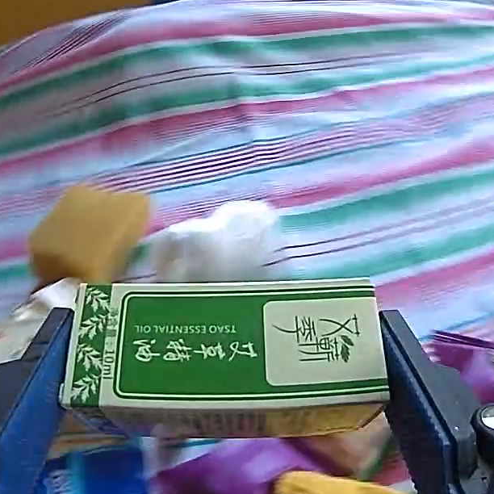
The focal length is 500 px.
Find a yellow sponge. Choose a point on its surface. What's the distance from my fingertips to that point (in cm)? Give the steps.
Where the fingertips would meet: pixel (228, 320), depth ≈ 12.9 cm
Yellow sponge: pixel (87, 236), depth ≈ 28.2 cm
Ahead = object depth − fingertip depth = 28.2 − 12.9 = 15.3 cm
Right of the fingertips ≈ -8.1 cm
Down from the fingertips ≈ -0.5 cm
Total distance = √(ahead² + right² + down²) = √(15.3² + (-8.1)² + (-0.5)²) = 17.3 cm
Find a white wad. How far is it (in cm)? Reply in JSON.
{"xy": [220, 240], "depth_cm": 26.6}
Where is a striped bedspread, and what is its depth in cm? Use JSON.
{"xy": [470, 168], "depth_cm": 31.2}
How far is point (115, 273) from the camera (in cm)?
28.6
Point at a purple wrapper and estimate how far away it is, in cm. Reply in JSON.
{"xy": [228, 491], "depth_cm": 16.5}
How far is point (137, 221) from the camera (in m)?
0.298
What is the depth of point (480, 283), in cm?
25.0
